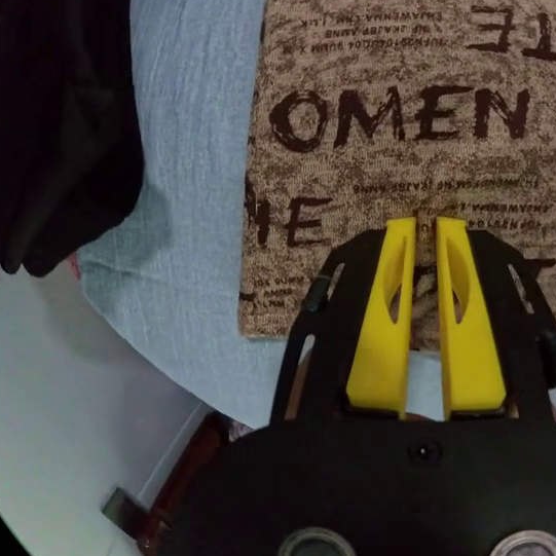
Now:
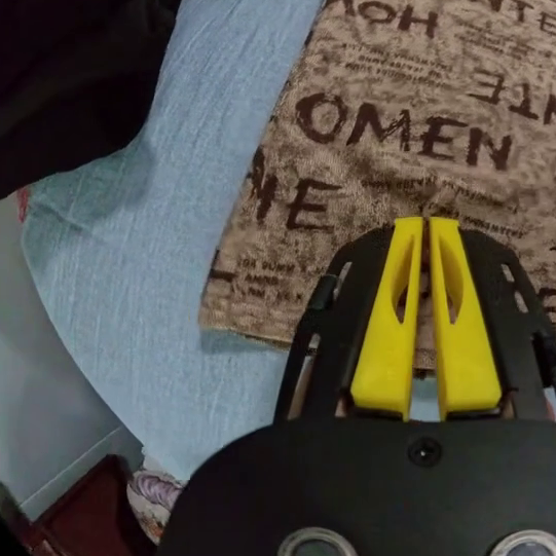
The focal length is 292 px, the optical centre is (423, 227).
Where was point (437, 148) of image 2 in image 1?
[437, 126]
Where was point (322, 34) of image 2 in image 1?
[274, 22]
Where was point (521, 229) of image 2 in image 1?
[545, 202]
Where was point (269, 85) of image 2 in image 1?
[241, 97]
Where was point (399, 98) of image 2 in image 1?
[382, 73]
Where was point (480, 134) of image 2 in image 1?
[489, 95]
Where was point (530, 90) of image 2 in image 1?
[550, 22]
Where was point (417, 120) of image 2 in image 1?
[409, 96]
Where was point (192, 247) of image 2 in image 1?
[226, 271]
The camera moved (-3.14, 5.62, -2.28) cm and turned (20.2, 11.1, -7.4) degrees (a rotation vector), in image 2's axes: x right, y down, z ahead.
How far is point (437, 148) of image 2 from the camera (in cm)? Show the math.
Match in image 1: (437, 126)
Lens distortion: small
Without the rotation = (437, 126) rotated by (-20.2, -11.1, 7.4) degrees = (386, 231)
Disparity in y = 231 - 148 = 83 px
Pixels from centre = 231 - 227 = 4 px
Depth = (focal length × move down - pixels from centre × move ahead) / disparity = (292 × 5.62 - 4 × (-2.28)) / 83 = (1641.04 - (-9.12)) / 83 = 1650.16 / 83 = 19.9 cm
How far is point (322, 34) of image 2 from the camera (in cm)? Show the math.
Match in image 1: (274, 22)
Lens distortion: too large to triangulate
Estimated depth ≈ 18.3 cm
